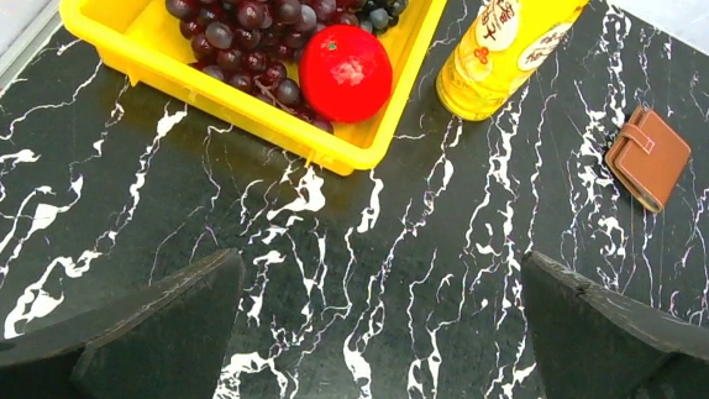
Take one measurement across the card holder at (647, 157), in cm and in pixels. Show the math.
Physical span ≈ 8.2 cm
Edge pixels: (620, 132), (676, 183)
Span in pixels = √((676 − 620)² + (183 − 132)²) = 76 px
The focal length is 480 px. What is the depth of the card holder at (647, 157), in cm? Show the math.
Distance = focal length × physical span ÷ span in pixels = 480 × 8.2 ÷ 76 = 51.8 cm
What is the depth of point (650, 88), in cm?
58.0
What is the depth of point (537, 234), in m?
0.453
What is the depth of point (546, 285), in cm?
12.5
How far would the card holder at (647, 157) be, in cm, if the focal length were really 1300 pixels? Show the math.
Distance = focal length × physical span ÷ span in pixels = 1300 × 8.2 ÷ 76 = 140.3 cm
